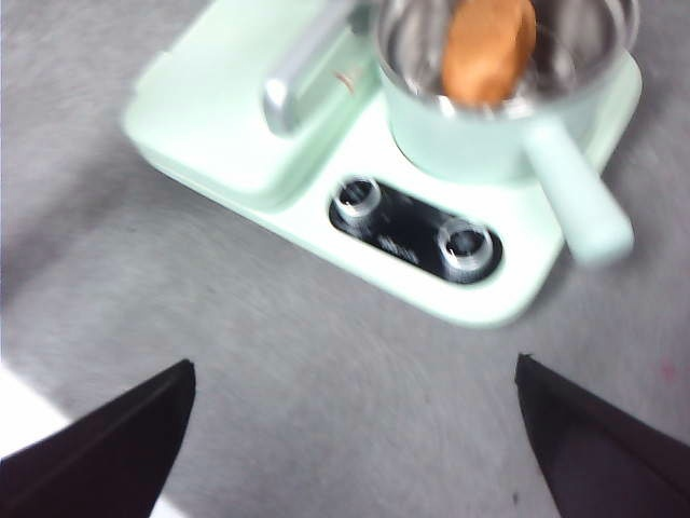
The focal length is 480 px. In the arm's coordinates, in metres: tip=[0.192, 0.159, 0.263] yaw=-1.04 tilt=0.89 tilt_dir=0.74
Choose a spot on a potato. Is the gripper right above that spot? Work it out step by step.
Potato: pixel (488, 45)
Going straight down, the gripper lands at: (436, 468)
Gap right in the image ~ 0.059 m
Gap up in the image ~ 0.227 m
Image right, in the arm's axes = (cos(yaw), sin(yaw)) = (cos(-1.04), sin(-1.04)) = (0.506, -0.862)
Image up, in the arm's axes = (-sin(yaw), cos(yaw)) = (0.862, 0.506)
Move = gap right * image right + gap up * image up = 0.059 * (0.506, -0.862) + 0.227 * (0.862, 0.506) = (0.226, 0.064) m
Goal = tip + move = (0.192, 0.159) + (0.226, 0.064) = (0.418, 0.223) m
Length of the move = sqrt(0.226**2 + 0.064**2) = 0.235 m
Lined up (within 0.02 m)? 0.235 >= 0.02, so no
